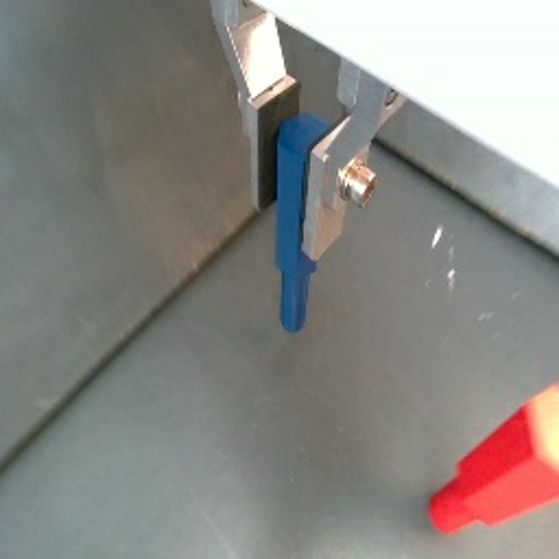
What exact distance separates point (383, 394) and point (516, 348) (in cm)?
9.5

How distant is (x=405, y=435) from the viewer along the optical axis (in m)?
0.20

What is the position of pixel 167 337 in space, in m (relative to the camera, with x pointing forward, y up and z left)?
(0.232, -0.028, 0.072)

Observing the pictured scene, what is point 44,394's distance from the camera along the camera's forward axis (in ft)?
0.65

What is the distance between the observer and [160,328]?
0.772 feet

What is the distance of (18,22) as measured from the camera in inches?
7.48

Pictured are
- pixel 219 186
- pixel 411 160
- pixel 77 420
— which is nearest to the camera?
pixel 77 420

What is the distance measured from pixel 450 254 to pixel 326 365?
4.82 inches

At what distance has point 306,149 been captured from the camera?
129 millimetres

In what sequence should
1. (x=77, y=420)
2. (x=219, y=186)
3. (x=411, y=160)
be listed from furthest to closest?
(x=411, y=160) → (x=219, y=186) → (x=77, y=420)

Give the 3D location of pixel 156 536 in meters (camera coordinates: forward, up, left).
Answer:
(0.178, -0.100, 0.061)

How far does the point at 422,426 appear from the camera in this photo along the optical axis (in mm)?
201

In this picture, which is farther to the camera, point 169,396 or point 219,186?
point 219,186

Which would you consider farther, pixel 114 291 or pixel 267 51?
pixel 114 291

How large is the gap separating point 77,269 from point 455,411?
23.8 cm

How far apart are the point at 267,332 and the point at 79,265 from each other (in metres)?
0.12

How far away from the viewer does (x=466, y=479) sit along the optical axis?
139mm

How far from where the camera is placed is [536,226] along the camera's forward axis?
25.3 centimetres

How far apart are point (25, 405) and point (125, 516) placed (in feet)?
0.25

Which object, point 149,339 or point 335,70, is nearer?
point 149,339

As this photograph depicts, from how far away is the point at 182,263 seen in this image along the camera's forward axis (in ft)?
0.79

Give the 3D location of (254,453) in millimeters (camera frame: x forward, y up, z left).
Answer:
(196, -74, 11)

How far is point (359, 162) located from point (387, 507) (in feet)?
0.46
